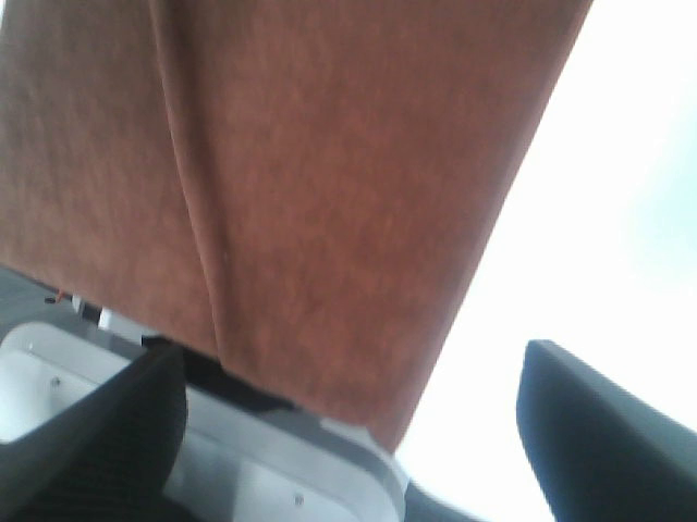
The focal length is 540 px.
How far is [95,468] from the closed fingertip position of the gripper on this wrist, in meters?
0.05

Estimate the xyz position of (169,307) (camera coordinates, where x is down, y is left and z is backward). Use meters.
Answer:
(0.039, 0.107, -0.325)

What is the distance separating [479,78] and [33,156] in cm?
26.2

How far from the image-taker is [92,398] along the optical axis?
0.298ft

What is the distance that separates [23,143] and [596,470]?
1.149 feet

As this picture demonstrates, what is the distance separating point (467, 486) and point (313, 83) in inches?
9.24

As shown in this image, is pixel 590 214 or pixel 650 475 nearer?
pixel 650 475

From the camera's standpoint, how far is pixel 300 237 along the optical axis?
30.2 cm

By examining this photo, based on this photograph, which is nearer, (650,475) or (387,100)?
(650,475)

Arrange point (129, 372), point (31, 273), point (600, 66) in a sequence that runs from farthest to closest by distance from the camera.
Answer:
point (31, 273)
point (600, 66)
point (129, 372)

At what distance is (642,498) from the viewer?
2.94 inches

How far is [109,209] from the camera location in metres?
0.32

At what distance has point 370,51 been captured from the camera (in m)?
0.28

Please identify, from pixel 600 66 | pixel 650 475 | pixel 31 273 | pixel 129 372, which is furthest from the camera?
pixel 31 273

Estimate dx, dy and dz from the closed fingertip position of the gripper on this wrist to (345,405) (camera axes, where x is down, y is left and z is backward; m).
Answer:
(0.061, 0.002, -0.189)

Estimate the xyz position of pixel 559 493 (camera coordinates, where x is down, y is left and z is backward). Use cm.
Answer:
(4.6, -3.9, -10.1)

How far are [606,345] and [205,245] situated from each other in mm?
221

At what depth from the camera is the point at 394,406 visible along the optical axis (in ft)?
1.00

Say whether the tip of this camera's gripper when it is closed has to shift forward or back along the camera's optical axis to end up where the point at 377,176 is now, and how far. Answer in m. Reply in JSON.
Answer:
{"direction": "forward", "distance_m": 0.167}

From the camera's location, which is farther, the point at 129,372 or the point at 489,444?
the point at 489,444

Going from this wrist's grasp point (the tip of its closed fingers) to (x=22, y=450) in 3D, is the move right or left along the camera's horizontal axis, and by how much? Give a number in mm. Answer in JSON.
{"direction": "left", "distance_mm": 45}

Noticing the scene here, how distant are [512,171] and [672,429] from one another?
20.4 centimetres

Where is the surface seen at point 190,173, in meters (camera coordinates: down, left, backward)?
(-0.039, 0.089, -0.308)

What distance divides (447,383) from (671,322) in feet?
0.37

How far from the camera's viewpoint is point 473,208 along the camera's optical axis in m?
0.28

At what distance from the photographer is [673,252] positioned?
262 millimetres

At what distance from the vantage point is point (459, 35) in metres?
0.27
